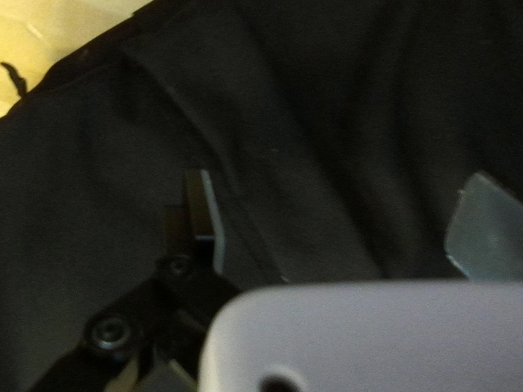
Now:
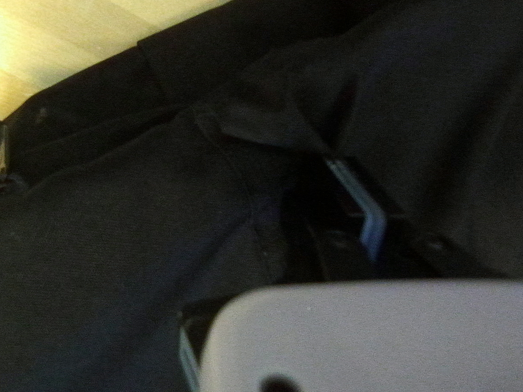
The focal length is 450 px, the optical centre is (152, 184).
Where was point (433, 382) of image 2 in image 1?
on the gripper
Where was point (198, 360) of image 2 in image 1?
on the gripper
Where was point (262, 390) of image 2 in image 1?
on the gripper
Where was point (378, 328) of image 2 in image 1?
on the gripper
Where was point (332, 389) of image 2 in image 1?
on the gripper
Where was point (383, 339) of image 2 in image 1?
on the gripper
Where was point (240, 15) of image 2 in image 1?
out of view
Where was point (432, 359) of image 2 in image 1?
on the gripper
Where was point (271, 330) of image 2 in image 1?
on the gripper
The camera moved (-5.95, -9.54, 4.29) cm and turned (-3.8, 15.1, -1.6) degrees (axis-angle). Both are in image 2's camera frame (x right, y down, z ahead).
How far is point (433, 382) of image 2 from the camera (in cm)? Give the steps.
Match in image 1: it moves with the camera, so can't triangulate
Estimated depth ≈ 6.3 cm
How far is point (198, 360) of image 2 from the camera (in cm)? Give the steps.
Match in image 1: it moves with the camera, so can't triangulate
Estimated depth ≈ 8.8 cm
